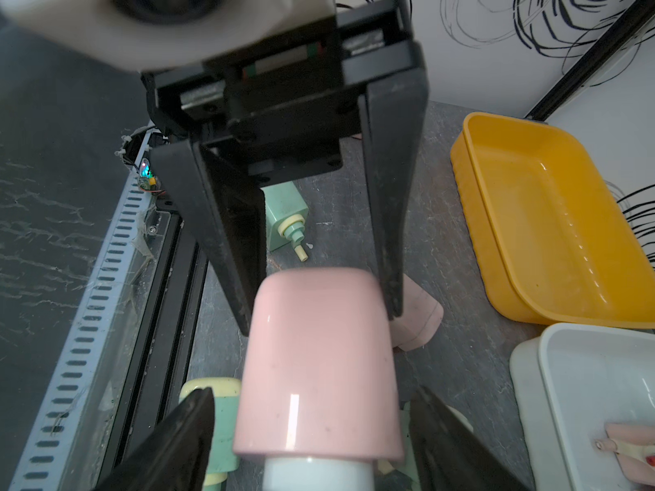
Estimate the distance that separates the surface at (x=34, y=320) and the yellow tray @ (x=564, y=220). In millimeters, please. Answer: Looks like 806 millimetres.
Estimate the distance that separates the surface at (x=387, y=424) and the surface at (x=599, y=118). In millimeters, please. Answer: Looks like 844 millimetres.
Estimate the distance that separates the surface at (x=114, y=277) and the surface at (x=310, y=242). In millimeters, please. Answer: Looks like 251 millimetres.
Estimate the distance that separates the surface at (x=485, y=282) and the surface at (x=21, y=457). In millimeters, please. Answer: Looks like 565 millimetres.
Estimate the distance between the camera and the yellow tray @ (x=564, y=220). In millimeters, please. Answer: Estimated at 534 millimetres.
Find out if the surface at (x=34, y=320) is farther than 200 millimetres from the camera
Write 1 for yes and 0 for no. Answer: 1
